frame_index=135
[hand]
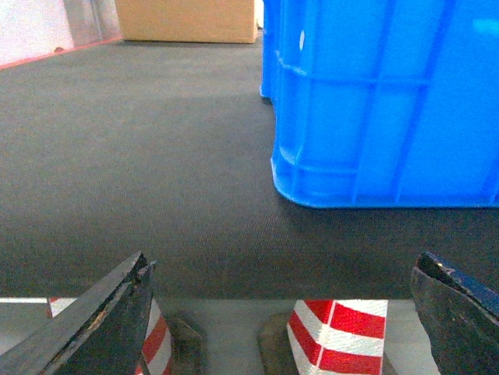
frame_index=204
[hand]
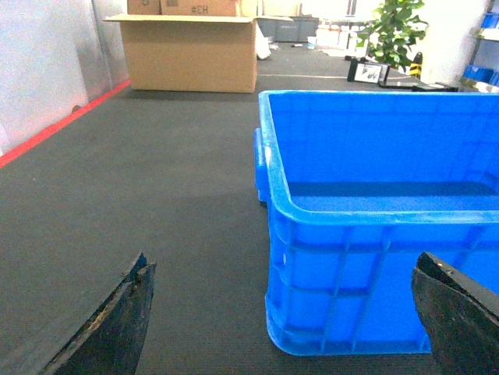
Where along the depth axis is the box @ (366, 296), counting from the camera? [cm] 25.3 centimeters
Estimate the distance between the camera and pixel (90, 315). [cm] 7.3 centimeters
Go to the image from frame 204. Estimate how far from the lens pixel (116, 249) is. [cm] 42.4 centimeters
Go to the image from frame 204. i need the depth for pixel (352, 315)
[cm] 26.9 centimeters
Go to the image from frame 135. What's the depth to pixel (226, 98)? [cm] 46.5 centimeters
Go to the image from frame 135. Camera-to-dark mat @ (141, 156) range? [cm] 29.4 centimeters
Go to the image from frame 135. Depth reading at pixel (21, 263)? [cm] 20.3 centimeters
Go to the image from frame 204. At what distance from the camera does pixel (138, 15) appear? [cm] 107.0 centimeters
